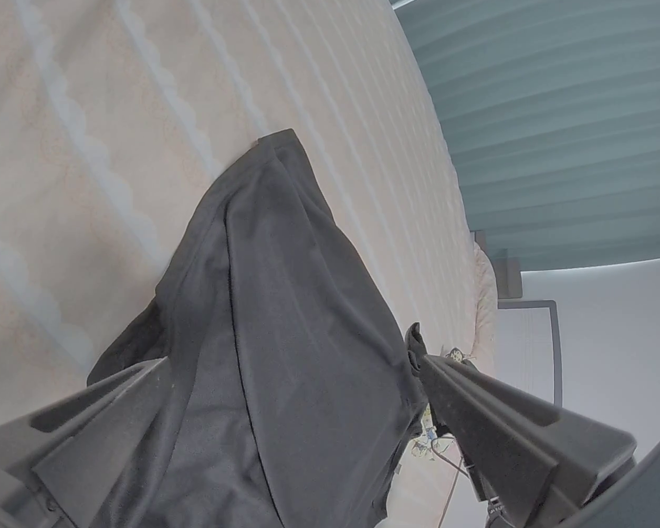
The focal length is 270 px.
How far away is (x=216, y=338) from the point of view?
185 mm

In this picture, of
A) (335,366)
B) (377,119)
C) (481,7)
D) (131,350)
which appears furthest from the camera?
(481,7)

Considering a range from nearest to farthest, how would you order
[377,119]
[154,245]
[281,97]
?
[154,245], [281,97], [377,119]

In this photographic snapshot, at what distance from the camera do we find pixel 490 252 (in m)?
1.772

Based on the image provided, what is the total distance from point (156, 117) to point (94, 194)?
2.85 inches

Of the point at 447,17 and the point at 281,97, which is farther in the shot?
the point at 447,17

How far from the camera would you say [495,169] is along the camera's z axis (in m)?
1.374

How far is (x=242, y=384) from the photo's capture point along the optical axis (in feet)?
0.671

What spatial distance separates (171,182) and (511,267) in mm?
2057

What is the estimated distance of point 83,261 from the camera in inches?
4.65

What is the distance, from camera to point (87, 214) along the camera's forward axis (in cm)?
11.9

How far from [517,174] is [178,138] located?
1.701m

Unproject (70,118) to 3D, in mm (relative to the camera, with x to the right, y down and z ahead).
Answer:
(-153, -83, 103)

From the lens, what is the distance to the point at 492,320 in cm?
118.2

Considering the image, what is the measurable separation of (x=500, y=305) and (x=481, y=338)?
0.653m

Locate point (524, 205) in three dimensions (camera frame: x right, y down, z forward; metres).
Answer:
(1.174, -0.314, 1.438)

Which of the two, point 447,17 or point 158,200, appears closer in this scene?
point 158,200

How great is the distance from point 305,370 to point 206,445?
117 millimetres

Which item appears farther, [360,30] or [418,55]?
[418,55]

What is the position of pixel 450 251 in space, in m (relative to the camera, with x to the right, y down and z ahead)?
(0.404, -0.037, 0.888)

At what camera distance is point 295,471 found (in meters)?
0.248

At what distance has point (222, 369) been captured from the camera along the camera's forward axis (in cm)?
18.9

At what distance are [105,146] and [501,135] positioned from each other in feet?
5.382
